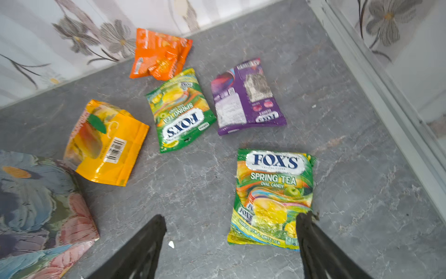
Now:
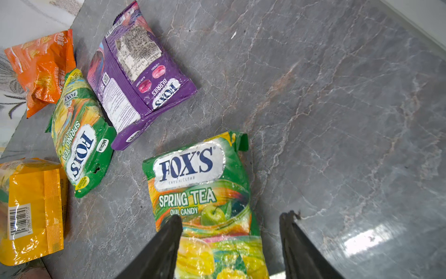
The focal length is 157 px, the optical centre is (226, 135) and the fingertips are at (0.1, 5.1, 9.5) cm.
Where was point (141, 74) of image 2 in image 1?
[258, 100]
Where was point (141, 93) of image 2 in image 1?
[253, 110]
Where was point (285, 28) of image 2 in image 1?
[342, 117]
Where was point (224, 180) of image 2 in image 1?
[302, 176]
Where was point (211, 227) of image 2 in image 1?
[290, 197]
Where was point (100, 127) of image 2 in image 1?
[209, 115]
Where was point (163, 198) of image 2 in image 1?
[255, 174]
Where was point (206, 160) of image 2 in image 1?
[293, 163]
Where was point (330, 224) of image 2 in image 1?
[345, 219]
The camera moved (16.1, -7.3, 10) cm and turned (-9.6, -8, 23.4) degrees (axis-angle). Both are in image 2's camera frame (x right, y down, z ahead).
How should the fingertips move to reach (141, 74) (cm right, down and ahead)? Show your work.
In image 1: (258, 100)
Lens distortion: small
Corrected for the turn = (258, 100) rotated by (9.6, 8, -23.4) degrees = (260, 54)
Disparity in x = 260 − 141 = 119 px
Pixels from centre = 260 − 226 = 34 px
Depth = (focal length × move right − pixels from centre × move ahead) / disparity = (157 × 16.1 − 34 × 10) / 119 = (2527.7 − 340) / 119 = 2187.7 / 119 = 18.4 cm
Right of the camera ≈ -10.0 cm
Down from the camera ≈ -6.7 cm
Offset = (right, down, depth) − fingertips = (-10.0, -6.7, 18.4) − (0.1, 5.1, 9.5) = (-10.1, -11.8, 8.9) cm
Between the fingers? no
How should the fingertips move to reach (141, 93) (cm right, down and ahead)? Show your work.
In image 1: (253, 110)
Lens distortion: small
Corrected for the turn = (253, 110) rotated by (9.6, 8, -23.4) degrees = (259, 67)
Disparity in x = 259 − 141 = 118 px
Pixels from centre = 259 − 226 = 33 px
Depth = (focal length × move right − pixels from centre × move ahead) / disparity = (157 × 16.1 − 33 × 10) / 118 = (2527.7 − 330) / 118 = 2197.7 / 118 = 18.6 cm
Right of the camera ≈ -10.1 cm
Down from the camera ≈ -4.7 cm
Offset = (right, down, depth) − fingertips = (-10.1, -4.7, 18.6) − (0.1, 5.1, 9.5) = (-10.2, -9.8, 9.1) cm
Between the fingers? no
